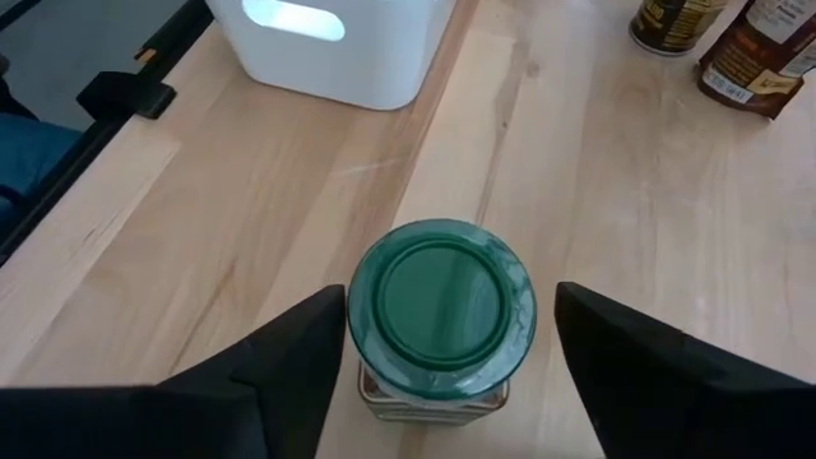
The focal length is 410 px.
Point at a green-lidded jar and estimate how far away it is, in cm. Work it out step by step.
Position in the image: (440, 292)
Edges: (428, 221), (456, 409)
Apparent size = √((456 - 428)² + (409 - 221)²) = 190 px
Physical size ≈ 4.3 cm
Depth = focal length × physical size / apparent size = 410 × 4.3 / 190 = 9.3 cm
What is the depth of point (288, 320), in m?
0.082
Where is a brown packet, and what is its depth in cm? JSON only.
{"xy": [755, 64], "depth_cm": 24.7}
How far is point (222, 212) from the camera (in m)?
0.228
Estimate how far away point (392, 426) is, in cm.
17.9
